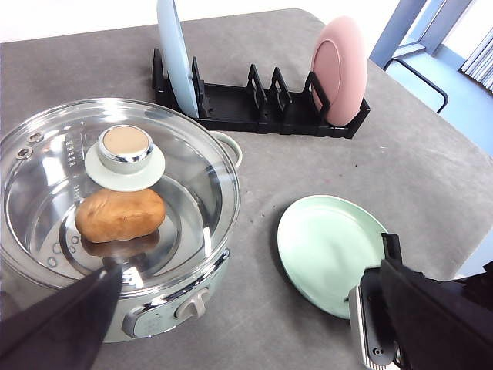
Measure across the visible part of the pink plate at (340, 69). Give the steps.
Physical size ≈ 19.7 cm
Edge pixels: (339, 17), (339, 126)
Apparent size = 126 - 17 = 109 px
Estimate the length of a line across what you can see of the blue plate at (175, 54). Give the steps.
Physical size ≈ 3.7 cm
Edge pixels: (163, 62), (187, 56)
Apparent size = √((187 - 163)² + (62 - 56)²) = 25 px
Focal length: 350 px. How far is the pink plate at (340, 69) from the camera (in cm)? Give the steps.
Distance from the camera = focal length · physical size / apparent size = 350 · 19.7 / 109 = 63.3 cm
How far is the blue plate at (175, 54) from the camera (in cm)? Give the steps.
Distance from the camera = focal length · physical size / apparent size = 350 · 3.7 / 25 = 51.8 cm
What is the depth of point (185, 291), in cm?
32.7
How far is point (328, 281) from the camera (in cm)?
51.3
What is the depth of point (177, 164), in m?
0.462
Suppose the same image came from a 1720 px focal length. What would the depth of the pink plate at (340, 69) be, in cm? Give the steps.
Distance from the camera = focal length · physical size / apparent size = 1720 · 19.7 / 109 = 310.9 cm
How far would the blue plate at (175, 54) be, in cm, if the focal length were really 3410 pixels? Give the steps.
Distance from the camera = focal length · physical size / apparent size = 3410 · 3.7 / 25 = 504.7 cm
